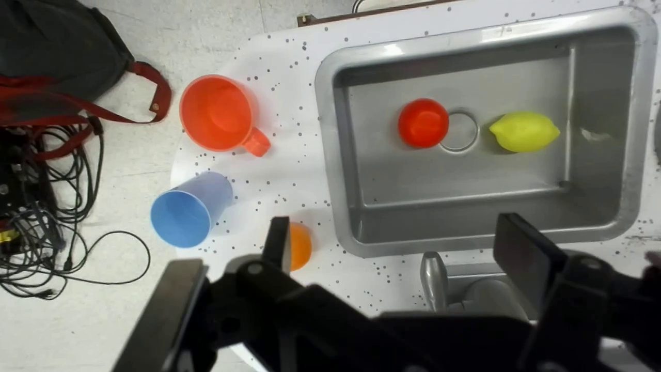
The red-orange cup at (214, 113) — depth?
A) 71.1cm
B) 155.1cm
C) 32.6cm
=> C
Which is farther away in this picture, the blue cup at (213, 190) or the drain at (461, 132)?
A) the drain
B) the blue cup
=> A
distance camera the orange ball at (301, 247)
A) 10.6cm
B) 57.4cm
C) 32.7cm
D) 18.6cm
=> C
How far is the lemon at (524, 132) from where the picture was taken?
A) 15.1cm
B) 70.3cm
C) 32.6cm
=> C
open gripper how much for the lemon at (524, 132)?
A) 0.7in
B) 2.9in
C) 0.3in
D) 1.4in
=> D
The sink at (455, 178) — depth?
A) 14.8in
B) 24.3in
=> A
